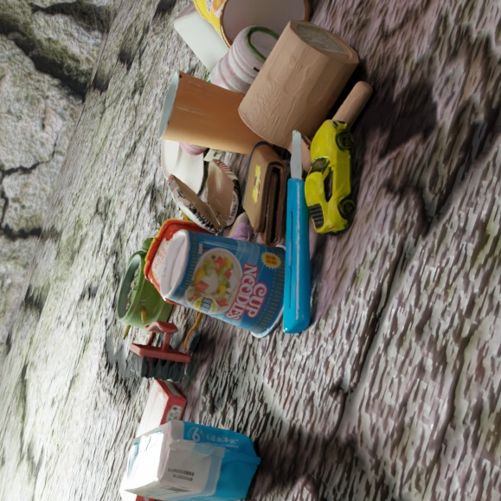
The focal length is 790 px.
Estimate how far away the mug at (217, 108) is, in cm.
88.2
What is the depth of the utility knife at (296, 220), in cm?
73.1
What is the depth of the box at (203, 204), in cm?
99.0
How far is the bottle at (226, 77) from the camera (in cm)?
95.2
